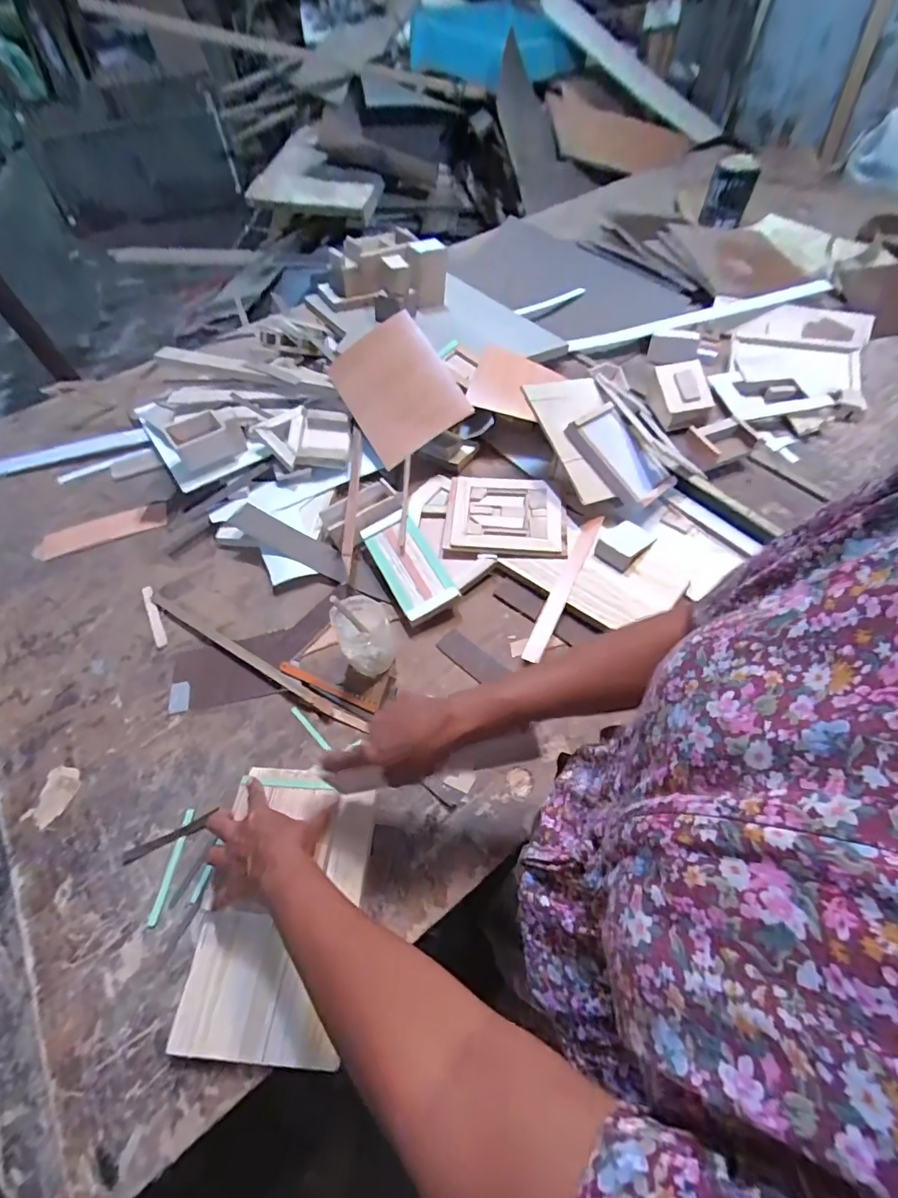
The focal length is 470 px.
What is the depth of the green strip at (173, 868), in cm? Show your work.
Opposite edges: (192, 809), (149, 929)
True size: about 13.4 cm
Size in pixels = sqrt((192 - 149)^2 + (929 - 809)^2) = 127 px
Distance = focal length * true size / size in pixels = 470 * 13.4 / 127 = 49.6 cm
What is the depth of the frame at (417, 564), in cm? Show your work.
Opposite edges: (380, 521), (437, 614)
True size: about 15.5 cm
Size in pixels = sqrt((437 - 380)^2 + (614 - 521)^2) = 109 px
Distance = focal length * true size / size in pixels = 470 * 15.5 / 109 = 66.8 cm
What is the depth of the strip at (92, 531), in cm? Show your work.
Opposite edges: (33, 551), (167, 511)
True size: about 23.1 cm
Size in pixels = sqrt((167 - 33)^2 + (551 - 511)^2) = 140 px
Distance = focal length * true size / size in pixels = 470 * 23.1 / 140 = 77.5 cm
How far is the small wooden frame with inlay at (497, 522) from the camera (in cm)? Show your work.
Opposite edges: (445, 516), (566, 518)
True size: about 18.1 cm
Size in pixels = sqrt((566 - 445)^2 + (518 - 516)^2) = 121 px
Distance = focal length * true size / size in pixels = 470 * 18.1 / 121 = 70.3 cm
